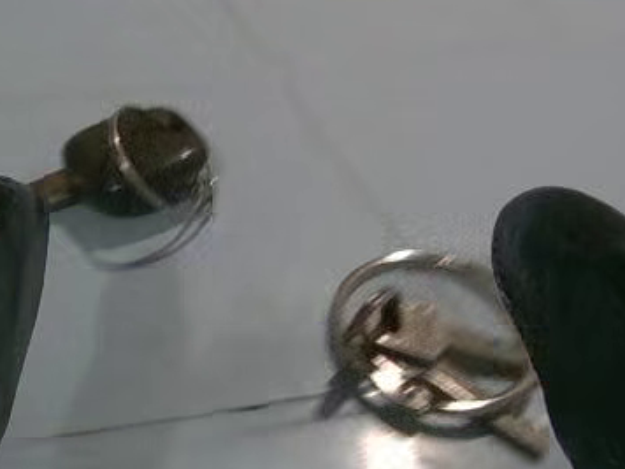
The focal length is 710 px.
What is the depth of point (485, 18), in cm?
22.5
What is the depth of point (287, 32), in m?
0.216
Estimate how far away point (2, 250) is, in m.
0.082
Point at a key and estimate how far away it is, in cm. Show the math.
Pixel: (139, 162)
Edge pixels: (64, 161), (209, 161)
Apparent size = 209 - 64 = 145 px
Physical size ≈ 3.3 cm
Distance = focal length × physical size / apparent size = 710 × 3.3 / 145 = 16.2 cm
